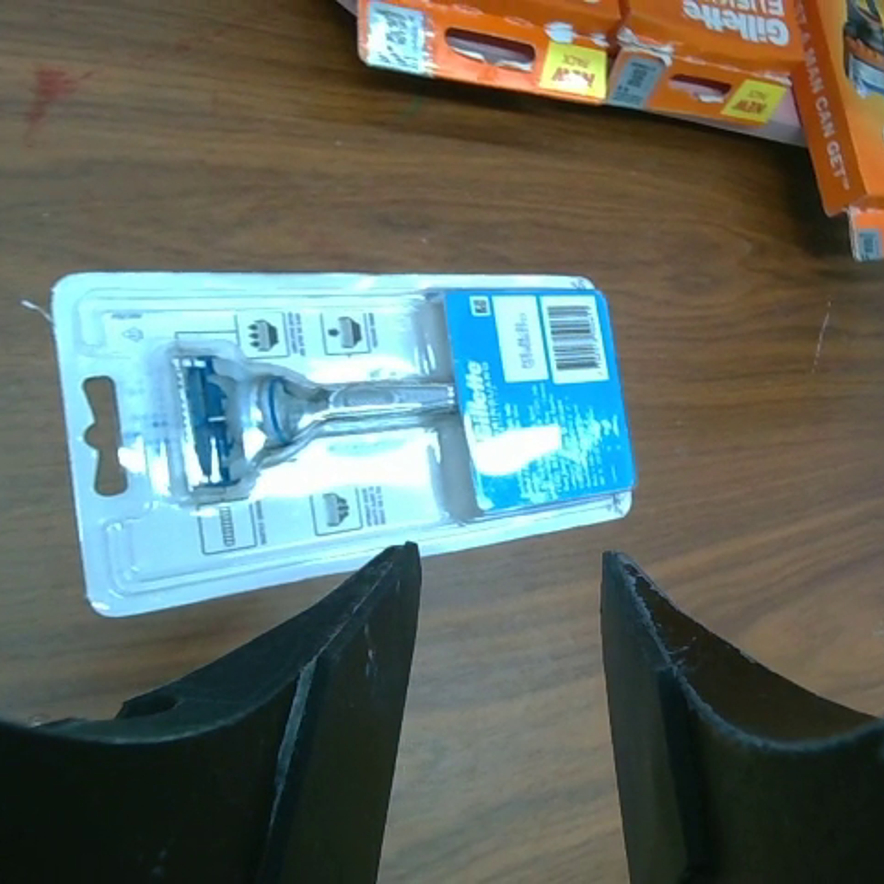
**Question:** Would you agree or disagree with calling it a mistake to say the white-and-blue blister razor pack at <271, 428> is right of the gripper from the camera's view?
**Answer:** Agree

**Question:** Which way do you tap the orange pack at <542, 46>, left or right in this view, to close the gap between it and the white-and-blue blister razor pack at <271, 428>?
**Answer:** Left

